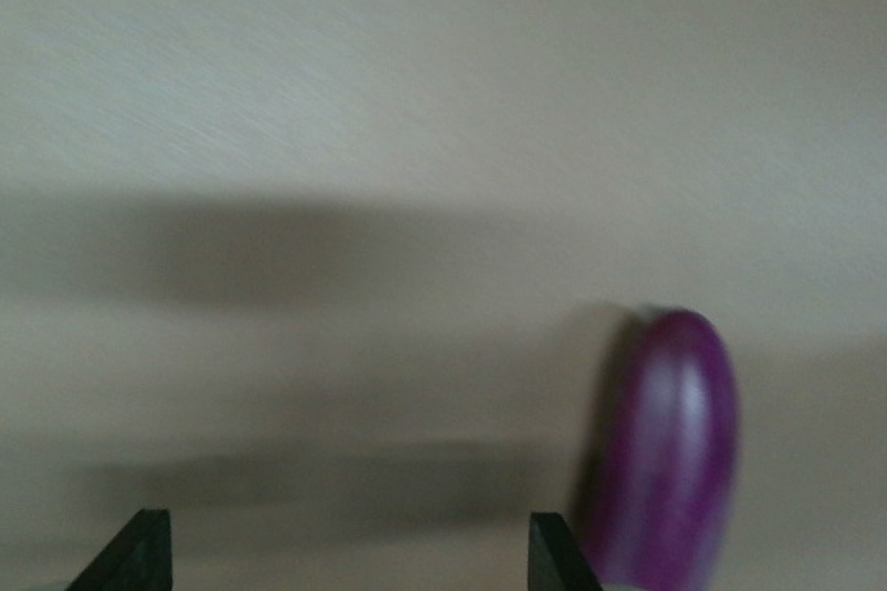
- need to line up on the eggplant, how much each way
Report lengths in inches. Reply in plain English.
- The horizontal and vertical correction to target the eggplant is 3.6 in right and 0.6 in up.
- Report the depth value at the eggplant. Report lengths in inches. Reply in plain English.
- The eggplant sits 6.9 in from the camera.
